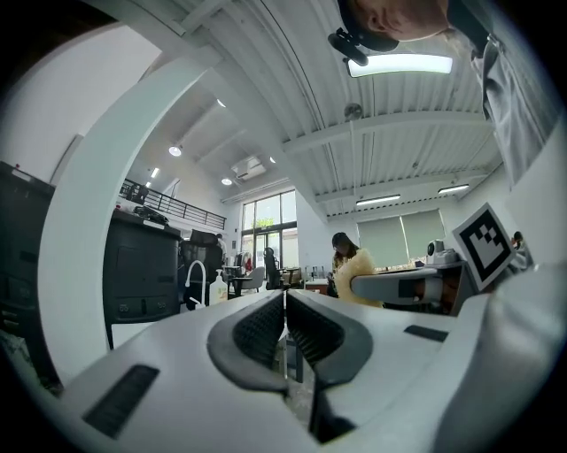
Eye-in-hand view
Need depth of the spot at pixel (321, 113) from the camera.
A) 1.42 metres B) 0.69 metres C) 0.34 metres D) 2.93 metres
A
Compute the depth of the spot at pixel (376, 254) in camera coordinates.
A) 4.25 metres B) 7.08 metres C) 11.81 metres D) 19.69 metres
A
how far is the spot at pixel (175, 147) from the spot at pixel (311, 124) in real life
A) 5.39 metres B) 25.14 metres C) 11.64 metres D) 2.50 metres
A
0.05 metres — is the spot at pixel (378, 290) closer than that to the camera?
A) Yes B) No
B
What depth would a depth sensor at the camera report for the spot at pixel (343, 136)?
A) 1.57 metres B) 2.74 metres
A
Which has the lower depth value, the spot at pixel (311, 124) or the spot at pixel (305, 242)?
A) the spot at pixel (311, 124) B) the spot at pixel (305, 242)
A
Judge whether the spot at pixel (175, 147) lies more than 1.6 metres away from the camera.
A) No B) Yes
B
